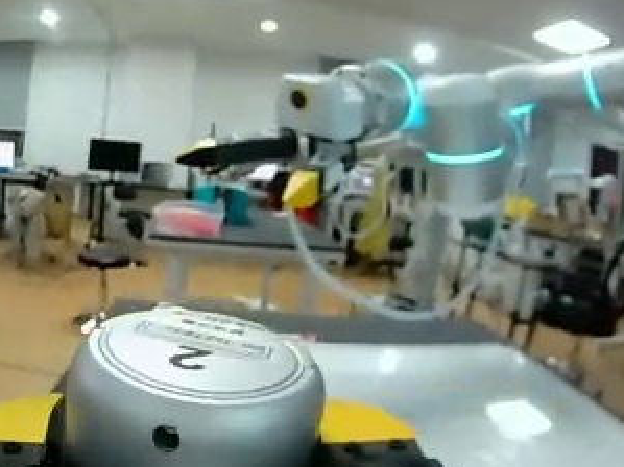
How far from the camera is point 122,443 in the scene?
65 mm

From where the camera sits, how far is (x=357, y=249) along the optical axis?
4658 mm

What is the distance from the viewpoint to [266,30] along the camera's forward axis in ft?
14.24

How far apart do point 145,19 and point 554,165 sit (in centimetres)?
477.0

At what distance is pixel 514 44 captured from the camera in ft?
13.60

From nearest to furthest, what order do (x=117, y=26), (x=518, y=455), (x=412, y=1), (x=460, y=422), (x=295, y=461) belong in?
(x=295, y=461) → (x=518, y=455) → (x=460, y=422) → (x=412, y=1) → (x=117, y=26)

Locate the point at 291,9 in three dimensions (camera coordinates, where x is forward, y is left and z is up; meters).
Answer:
(3.763, 0.099, 2.073)

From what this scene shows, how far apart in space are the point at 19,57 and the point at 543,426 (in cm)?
548.2

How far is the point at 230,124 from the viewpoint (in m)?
4.94

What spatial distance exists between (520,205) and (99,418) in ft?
16.79

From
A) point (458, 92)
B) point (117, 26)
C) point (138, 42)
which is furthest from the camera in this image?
point (138, 42)

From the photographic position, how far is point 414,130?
540 mm

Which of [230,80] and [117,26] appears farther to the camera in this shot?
[230,80]

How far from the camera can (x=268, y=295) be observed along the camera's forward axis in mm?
2749

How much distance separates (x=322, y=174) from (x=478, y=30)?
14.449 ft

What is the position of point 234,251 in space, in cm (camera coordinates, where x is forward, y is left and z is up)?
(152.0, 26.7, -6.2)

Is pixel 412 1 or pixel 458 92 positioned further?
pixel 412 1

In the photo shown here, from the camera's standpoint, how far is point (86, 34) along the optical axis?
4.16 m

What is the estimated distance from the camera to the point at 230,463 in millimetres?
69

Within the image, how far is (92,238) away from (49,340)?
2.18 metres

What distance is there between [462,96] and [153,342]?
0.50 m

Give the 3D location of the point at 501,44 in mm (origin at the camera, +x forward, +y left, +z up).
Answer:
(4225, -2197, 1951)
